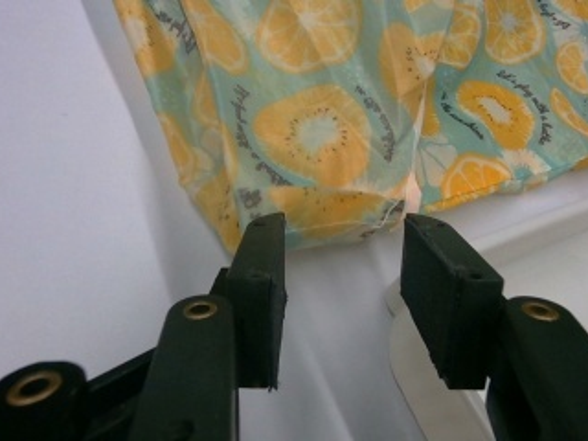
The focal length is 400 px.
Of the pair the spot at (458, 329) and the spot at (498, 215), the one farther out is the spot at (498, 215).
Of the pair the spot at (175, 162) and the spot at (480, 131), the one farther out is the spot at (480, 131).
Of the pair the spot at (522, 147) and the spot at (293, 260), the one farther out is the spot at (522, 147).
A string stretched from the spot at (293, 260) to the spot at (175, 162) would measure six centimetres.
Measured from the camera, the spot at (65, 90) is eighteen centimetres away.
The straight-line distance between the spot at (480, 131) and the spot at (458, 329) is fifteen centimetres.
Going straight from the spot at (65, 90) to the spot at (498, 215) covers twenty-one centimetres.
